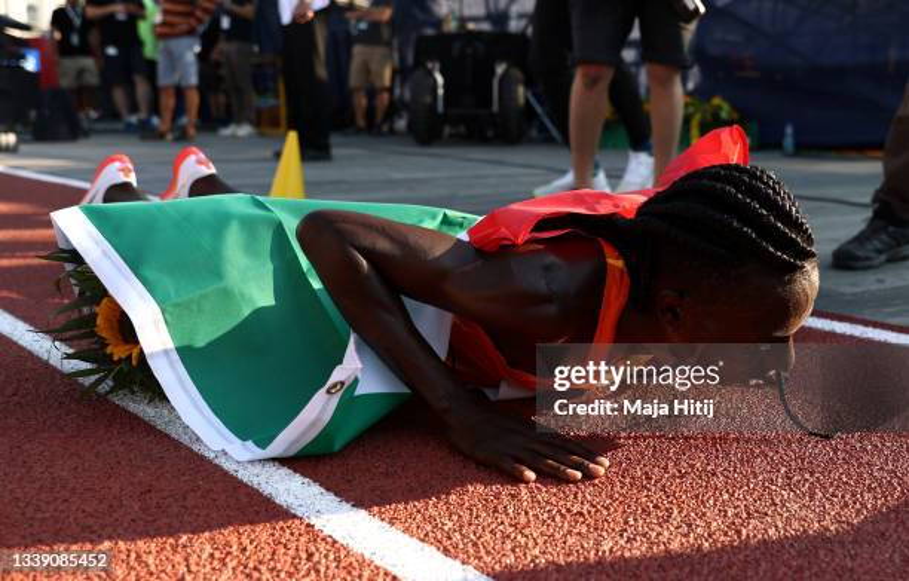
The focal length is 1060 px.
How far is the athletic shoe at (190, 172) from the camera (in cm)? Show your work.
Edges: (161, 198), (209, 159)
Real size across the view ≈ 20.8 cm
Size in the image = √((209 - 161)² + (198 - 159)²) = 62 px
Depth = focal length · real size / size in the image = 1060 · 20.8 / 62 = 355.6 cm
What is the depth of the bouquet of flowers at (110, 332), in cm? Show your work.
Edges: (48, 252), (154, 399)
Real size across the view ≈ 40.1 cm
Size in the image = √((154 - 48)² + (399 - 252)²) = 181 px
Depth = focal length · real size / size in the image = 1060 · 40.1 / 181 = 234.8 cm
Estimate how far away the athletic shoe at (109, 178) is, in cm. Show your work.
Edges: (80, 203), (136, 177)
Real size across the view ≈ 20.3 cm
Size in the image = √((136 - 80)² + (203 - 177)²) = 62 px
Depth = focal length · real size / size in the image = 1060 · 20.3 / 62 = 347.1 cm
